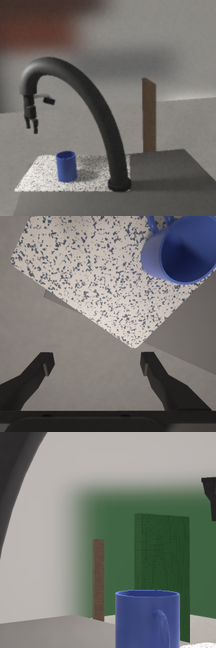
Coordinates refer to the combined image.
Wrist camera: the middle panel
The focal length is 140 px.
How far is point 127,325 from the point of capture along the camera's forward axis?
0.318 m

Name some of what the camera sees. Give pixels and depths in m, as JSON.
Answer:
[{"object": "mug", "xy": [180, 249], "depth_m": 0.253}]

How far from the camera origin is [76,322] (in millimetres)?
1282

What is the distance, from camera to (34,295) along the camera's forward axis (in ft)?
3.875

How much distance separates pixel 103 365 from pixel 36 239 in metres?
1.365

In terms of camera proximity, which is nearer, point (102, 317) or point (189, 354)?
point (102, 317)

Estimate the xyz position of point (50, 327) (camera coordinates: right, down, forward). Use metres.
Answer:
(-0.536, 0.038, 1.304)

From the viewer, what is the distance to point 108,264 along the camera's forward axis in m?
0.267

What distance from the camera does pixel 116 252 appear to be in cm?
25.9

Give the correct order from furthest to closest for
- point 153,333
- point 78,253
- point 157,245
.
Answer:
point 153,333 → point 78,253 → point 157,245

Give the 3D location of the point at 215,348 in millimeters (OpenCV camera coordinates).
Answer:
(265, 60, 345)

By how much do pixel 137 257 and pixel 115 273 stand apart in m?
0.048

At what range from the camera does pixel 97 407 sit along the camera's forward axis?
1.749 meters

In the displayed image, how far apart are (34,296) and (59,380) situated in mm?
952

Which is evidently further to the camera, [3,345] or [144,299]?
[3,345]

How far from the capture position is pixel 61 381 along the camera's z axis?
1.569 m

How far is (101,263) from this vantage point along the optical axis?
0.266 metres

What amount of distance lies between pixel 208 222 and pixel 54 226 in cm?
23.0
